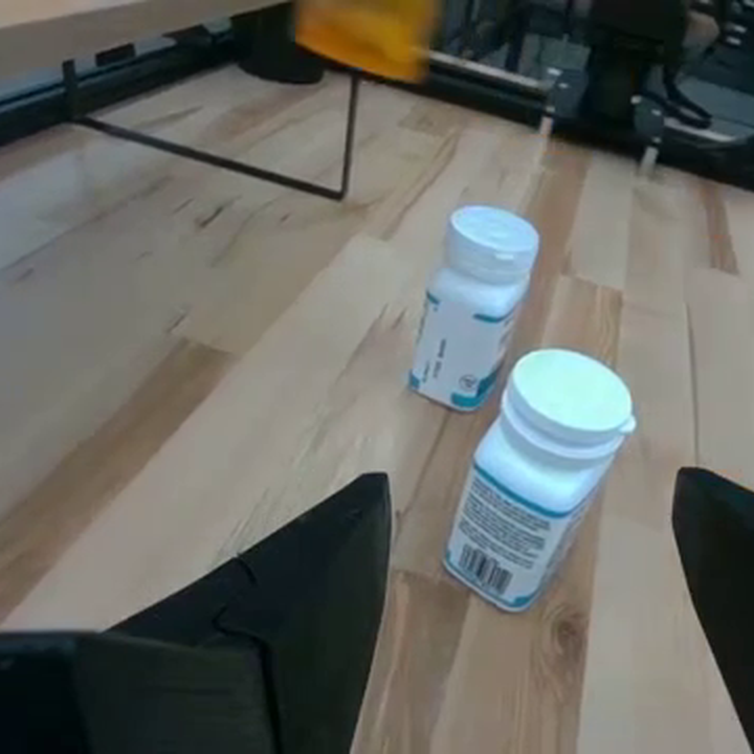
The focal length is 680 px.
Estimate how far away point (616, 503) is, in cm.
29.5
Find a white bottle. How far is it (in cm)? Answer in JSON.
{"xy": [562, 426], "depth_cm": 19.7}
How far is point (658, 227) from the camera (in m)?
0.556
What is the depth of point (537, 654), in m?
0.231
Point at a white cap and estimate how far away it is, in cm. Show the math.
Position in the image: (493, 237)
Edge pixels: (446, 236), (538, 249)
Size in the image = sqrt((538 - 446)^2 + (249 - 236)^2) = 93 px
True size ≈ 3.8 cm
Depth = focal length * true size / size in the image = 680 * 3.8 / 93 = 27.8 cm
